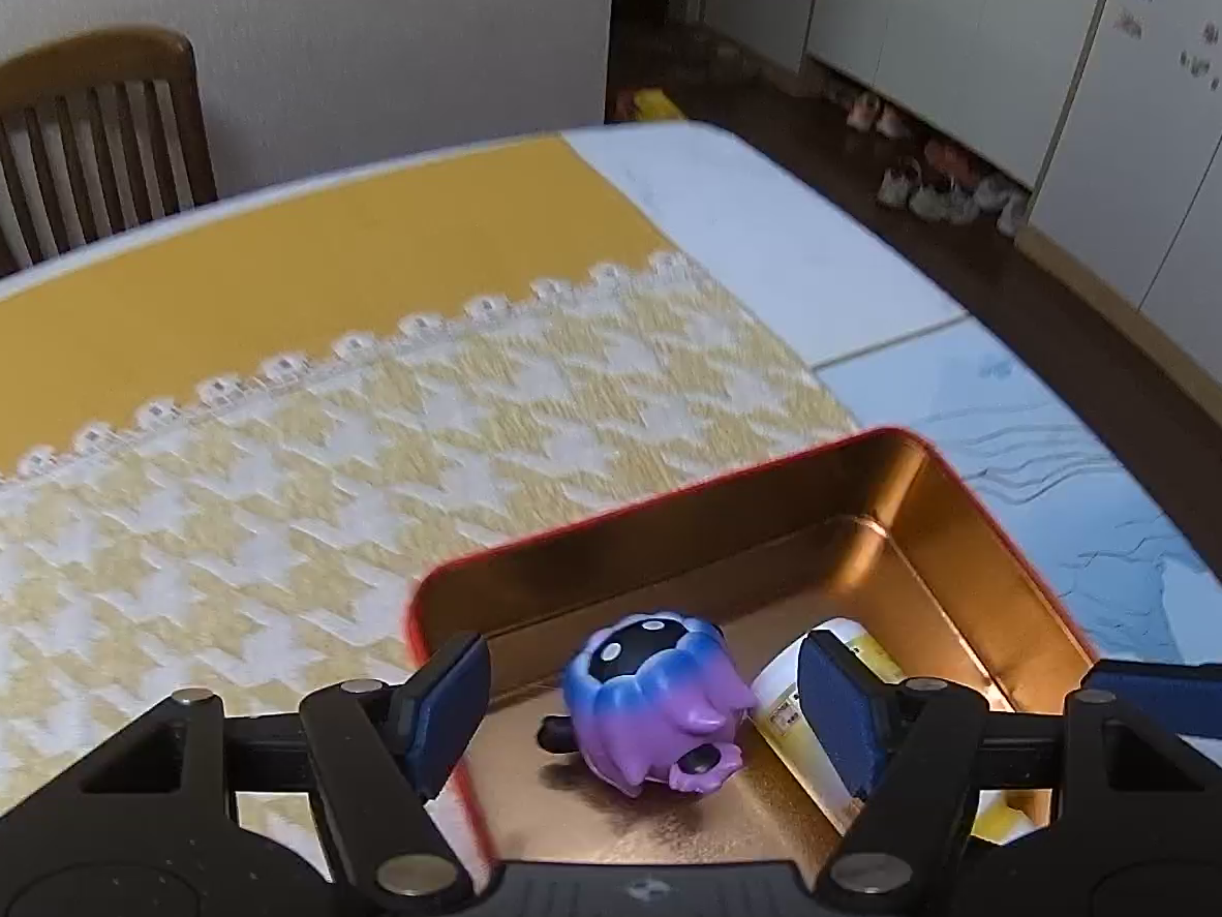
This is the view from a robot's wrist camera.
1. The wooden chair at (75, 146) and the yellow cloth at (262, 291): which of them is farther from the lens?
The wooden chair.
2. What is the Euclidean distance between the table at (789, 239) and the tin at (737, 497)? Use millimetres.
My estimate is 258 millimetres.
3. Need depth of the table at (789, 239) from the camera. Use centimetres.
45.4 centimetres.
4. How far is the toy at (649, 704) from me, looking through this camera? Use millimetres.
196 millimetres.
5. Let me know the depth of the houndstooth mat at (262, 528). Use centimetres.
28.3 centimetres or so.
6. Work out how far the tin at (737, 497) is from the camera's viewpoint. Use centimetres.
Looks like 25.0 centimetres.
